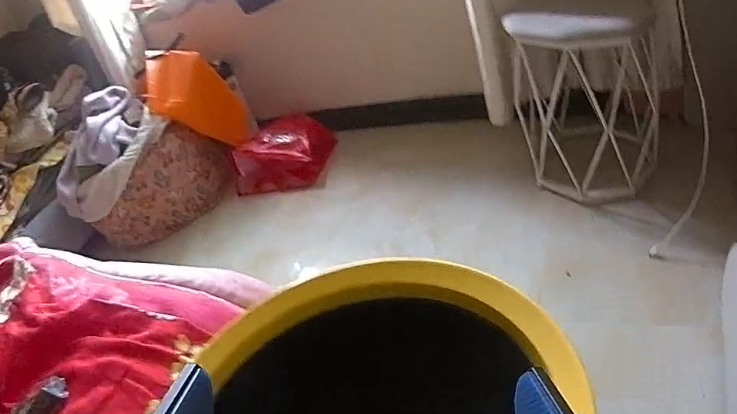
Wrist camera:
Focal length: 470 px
1. If an object sitting exactly at the photo's centre swapped places with the orange bag at (185,88), which way would the orange bag at (185,88) move, right or left?
right
2. If we cropped this photo down to only its right half, would the orange bag at (185,88) still be in it?
no
